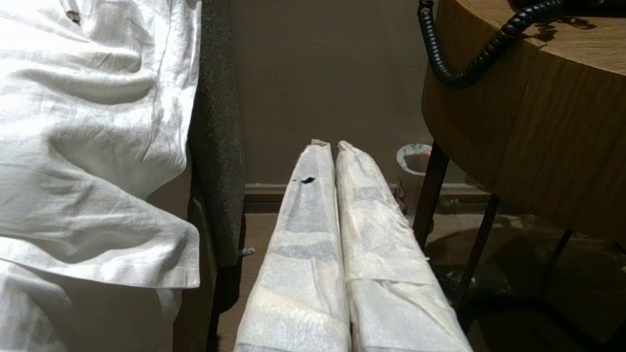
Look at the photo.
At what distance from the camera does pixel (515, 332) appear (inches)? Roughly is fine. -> 33 in
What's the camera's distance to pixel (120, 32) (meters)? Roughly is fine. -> 0.38 m
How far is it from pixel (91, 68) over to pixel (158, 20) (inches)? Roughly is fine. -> 5 in
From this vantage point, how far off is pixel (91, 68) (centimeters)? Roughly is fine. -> 33 cm
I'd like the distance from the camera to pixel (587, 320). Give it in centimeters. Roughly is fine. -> 85 cm
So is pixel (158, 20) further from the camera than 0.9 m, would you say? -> no
